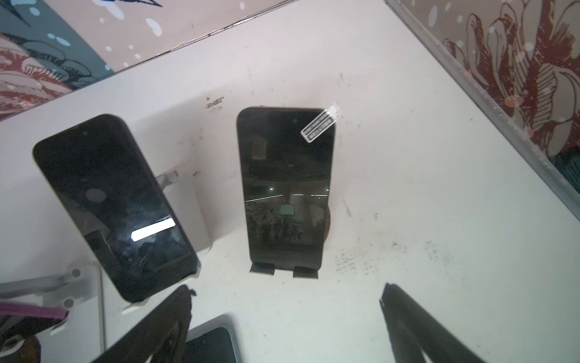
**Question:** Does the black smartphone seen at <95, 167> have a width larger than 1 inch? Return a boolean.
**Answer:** True

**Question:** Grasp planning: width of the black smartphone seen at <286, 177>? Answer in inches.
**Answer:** Best guess: 3 inches.

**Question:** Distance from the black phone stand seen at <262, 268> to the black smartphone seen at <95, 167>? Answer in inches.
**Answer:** That's roughly 7 inches.

